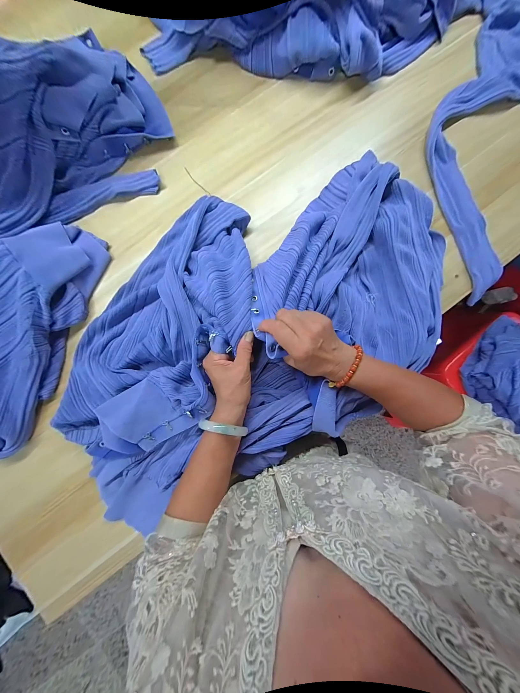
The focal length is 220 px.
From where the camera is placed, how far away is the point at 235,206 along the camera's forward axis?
0.385 m

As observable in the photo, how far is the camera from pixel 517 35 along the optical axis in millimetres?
437

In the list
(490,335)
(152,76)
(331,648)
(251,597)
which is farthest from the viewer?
(490,335)

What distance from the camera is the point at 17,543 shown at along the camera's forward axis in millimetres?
354

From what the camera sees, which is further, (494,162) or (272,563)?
(494,162)

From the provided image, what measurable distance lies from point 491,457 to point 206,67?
77.3 cm

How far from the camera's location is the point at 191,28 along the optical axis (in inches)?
15.96

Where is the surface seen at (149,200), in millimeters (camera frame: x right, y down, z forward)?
(-204, -270, 409)

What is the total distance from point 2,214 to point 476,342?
1.089 metres

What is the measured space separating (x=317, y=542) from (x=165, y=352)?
1.040 ft

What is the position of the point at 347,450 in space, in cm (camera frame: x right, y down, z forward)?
(18.3, 21.9, 46.3)

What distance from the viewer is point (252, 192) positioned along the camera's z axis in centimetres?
41.8

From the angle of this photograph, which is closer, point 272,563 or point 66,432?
point 272,563

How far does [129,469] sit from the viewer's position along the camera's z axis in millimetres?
354

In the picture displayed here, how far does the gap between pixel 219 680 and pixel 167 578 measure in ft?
0.364

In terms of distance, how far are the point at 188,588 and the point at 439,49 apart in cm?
92.8

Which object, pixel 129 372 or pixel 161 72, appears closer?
pixel 129 372

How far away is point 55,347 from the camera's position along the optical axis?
369 mm

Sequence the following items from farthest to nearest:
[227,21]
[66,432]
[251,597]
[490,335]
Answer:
1. [490,335]
2. [227,21]
3. [66,432]
4. [251,597]

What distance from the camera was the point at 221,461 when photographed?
302 mm

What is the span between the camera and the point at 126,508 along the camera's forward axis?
36.2cm

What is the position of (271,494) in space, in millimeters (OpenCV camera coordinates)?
(16, 210, 313)

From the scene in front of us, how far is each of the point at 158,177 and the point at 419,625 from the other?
625 mm
